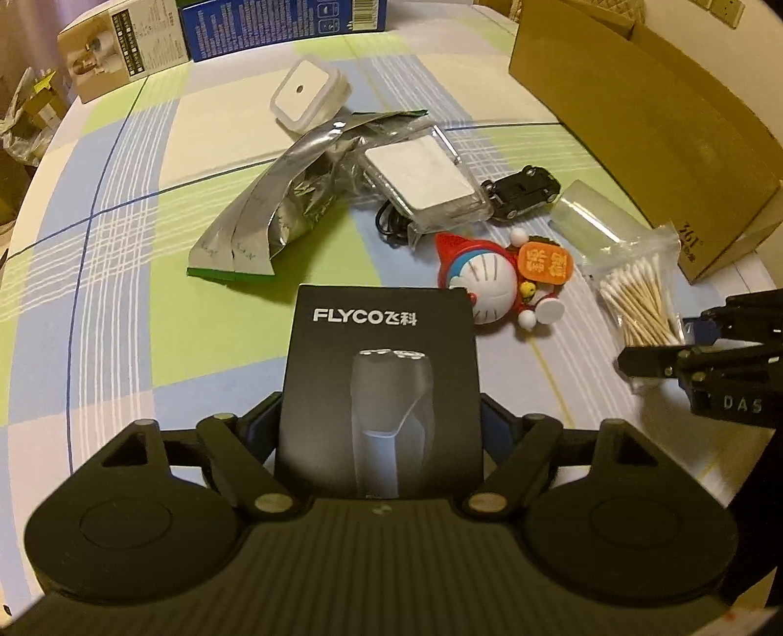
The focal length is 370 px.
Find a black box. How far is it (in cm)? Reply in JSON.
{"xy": [379, 418], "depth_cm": 13.0}
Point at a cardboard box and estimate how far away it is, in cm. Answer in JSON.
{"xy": [602, 62], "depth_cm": 23.7}
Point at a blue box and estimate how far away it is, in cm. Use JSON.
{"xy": [218, 27], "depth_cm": 34.5}
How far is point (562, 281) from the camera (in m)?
0.174
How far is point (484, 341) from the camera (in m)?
0.205
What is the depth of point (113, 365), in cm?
18.6
